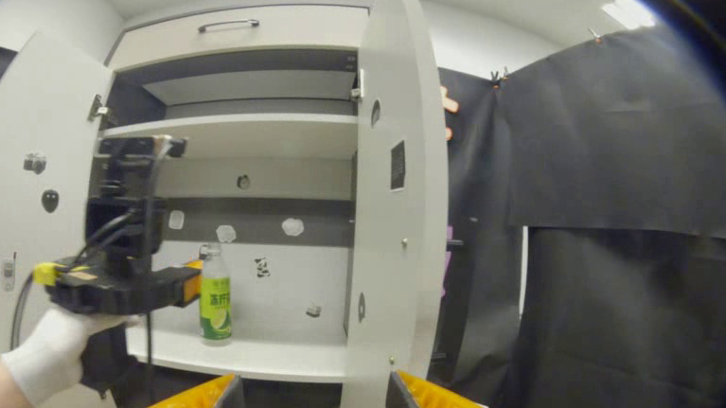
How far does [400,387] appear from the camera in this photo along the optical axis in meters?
0.117

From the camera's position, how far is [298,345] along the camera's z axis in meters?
0.526

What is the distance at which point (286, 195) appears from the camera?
2.274 ft

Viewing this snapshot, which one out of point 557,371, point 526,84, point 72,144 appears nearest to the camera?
point 72,144

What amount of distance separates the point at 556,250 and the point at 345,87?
2.537 feet

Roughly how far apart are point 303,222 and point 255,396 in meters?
0.474

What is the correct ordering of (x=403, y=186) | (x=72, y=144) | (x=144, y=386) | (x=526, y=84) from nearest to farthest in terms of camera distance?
(x=403, y=186) < (x=72, y=144) < (x=144, y=386) < (x=526, y=84)

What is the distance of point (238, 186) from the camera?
67.5cm

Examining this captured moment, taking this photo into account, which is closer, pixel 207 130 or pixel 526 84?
pixel 207 130

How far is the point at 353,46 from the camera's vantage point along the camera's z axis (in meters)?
0.466

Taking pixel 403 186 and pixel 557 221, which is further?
pixel 557 221

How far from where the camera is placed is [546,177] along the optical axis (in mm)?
876

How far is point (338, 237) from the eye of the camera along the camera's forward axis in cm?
70.0

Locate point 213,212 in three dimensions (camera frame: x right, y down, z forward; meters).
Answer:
(-0.349, 0.013, 0.656)

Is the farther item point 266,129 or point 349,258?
point 349,258

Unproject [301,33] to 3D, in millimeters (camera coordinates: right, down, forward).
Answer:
(-87, -349, 451)

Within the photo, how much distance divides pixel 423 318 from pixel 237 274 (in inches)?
23.00

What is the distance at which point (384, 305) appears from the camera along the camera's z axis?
25.2 cm

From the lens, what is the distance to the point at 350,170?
0.726 metres

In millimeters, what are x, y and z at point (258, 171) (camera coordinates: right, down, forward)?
(-241, -93, 689)

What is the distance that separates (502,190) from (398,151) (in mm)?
961

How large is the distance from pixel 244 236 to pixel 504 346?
102.4 centimetres

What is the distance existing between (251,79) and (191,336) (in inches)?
25.05
